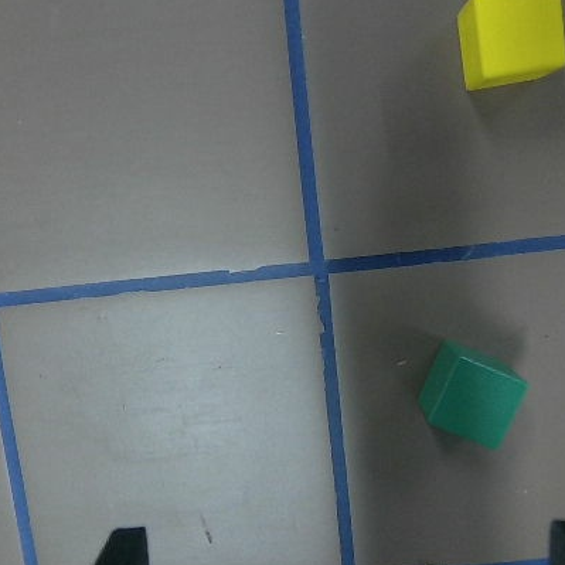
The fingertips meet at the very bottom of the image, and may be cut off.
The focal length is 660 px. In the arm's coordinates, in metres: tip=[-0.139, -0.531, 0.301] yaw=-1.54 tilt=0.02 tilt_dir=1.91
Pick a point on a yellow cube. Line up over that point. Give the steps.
Yellow cube: at (510, 24)
Going straight down, the gripper lands at: (322, 332)
Gap right in the picture ≈ 0.112 m
Gap up in the picture ≈ 0.189 m
Picture right, in the arm's axes = (cos(yaw), sin(yaw)) = (cos(-1.54), sin(-1.54)) = (0.031, -1.000)
Picture up, in the arm's axes = (-sin(yaw), cos(yaw)) = (1.000, 0.031)
Move = gap right * picture right + gap up * picture up = 0.112 * (0.031, -1.000) + 0.189 * (1.000, 0.031) = (0.192, -0.106) m
New position = tip + move = (-0.139, -0.531) + (0.192, -0.106) = (0.053, -0.637) m
Distance to move = sqrt(0.192^2 + (-0.106)^2) = 0.219 m
Lined up before the move (within 0.02 m)? 0.219 >= 0.02, so no
